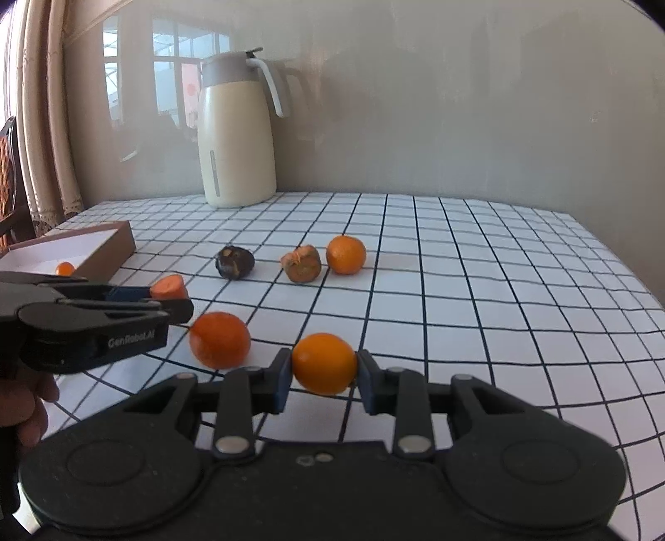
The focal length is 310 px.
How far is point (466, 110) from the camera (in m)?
0.43
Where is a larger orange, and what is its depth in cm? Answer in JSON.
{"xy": [219, 340], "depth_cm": 18.6}
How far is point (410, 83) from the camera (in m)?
0.43
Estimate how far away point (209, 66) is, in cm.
38.7
